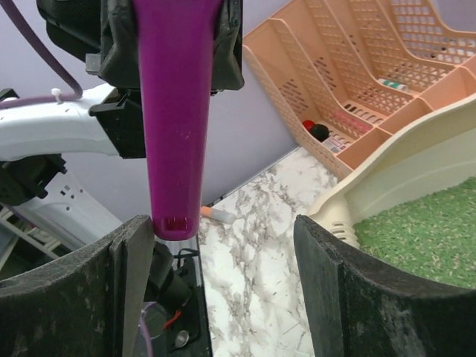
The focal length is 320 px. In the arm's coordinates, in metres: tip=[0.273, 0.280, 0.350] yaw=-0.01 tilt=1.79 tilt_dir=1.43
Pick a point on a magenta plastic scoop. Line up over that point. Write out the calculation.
Magenta plastic scoop: pixel (174, 21)
Going straight down, the gripper lands: below the picture
Gap right in the picture ≈ 0.036 m
Gap up in the picture ≈ -0.018 m, ignoring height (the point only appears above the landing spot because of the viewpoint)
Picture right, in the arm's axes = (cos(yaw), sin(yaw)) = (cos(-0.01), sin(-0.01)) = (1.000, -0.010)
Picture up, in the arm's axes = (-sin(yaw), cos(yaw)) = (0.010, 1.000)
Move = gap right × picture right + gap up × picture up = 0.036 × (1.000, -0.010) + (-0.018) × (0.010, 1.000) = (0.036, -0.018) m
New position = tip + move = (0.273, 0.280) + (0.036, -0.018) = (0.309, 0.262) m
Length of the move = √(0.036² + (-0.018)²) = 0.040 m
Lined up before the move (within 0.02 m)? 0.040 ≥ 0.02, so no
